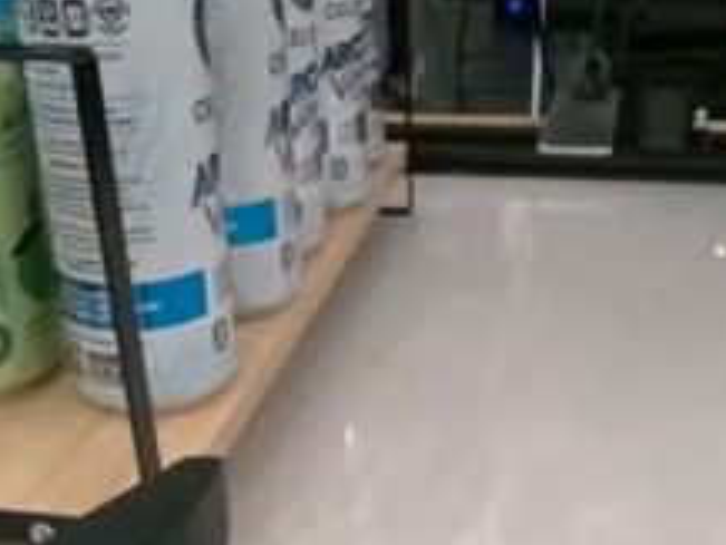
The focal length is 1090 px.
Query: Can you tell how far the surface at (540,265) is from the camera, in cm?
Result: approximately 58.2 centimeters
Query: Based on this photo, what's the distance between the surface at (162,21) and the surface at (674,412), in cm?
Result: approximately 25.3 centimeters
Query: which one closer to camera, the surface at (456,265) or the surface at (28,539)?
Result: the surface at (28,539)
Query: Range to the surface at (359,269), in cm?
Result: approximately 58.6 centimeters
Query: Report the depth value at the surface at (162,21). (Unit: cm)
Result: approximately 32.9 centimeters
